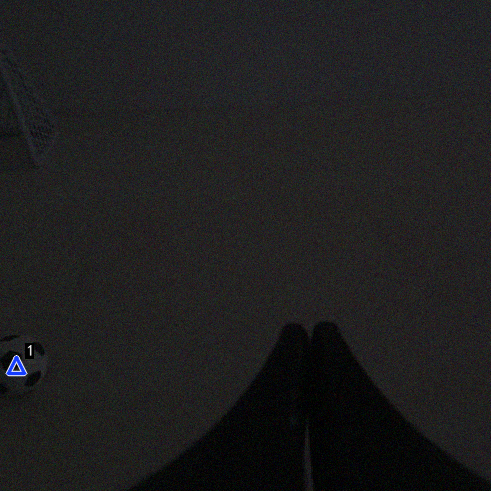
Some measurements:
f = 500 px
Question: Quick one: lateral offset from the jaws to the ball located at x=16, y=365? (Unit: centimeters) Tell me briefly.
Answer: 17.2 cm to the left, more or less.

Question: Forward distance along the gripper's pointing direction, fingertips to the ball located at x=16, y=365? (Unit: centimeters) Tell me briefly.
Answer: Around 15.1 cm to go.

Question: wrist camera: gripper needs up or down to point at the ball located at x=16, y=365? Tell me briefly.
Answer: It's down.

